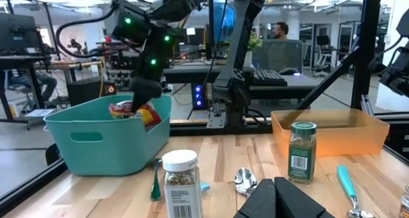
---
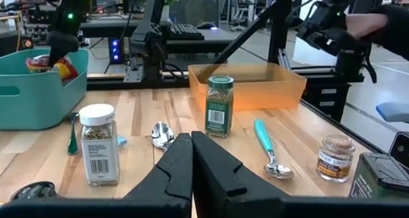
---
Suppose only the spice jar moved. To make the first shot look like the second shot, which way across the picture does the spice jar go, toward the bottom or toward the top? toward the top
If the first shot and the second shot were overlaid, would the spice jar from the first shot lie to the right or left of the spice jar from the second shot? right
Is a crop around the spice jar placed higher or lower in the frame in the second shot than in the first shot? higher
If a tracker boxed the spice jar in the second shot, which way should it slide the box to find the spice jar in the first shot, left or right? right
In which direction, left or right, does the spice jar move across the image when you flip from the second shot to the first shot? right
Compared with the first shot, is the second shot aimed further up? no
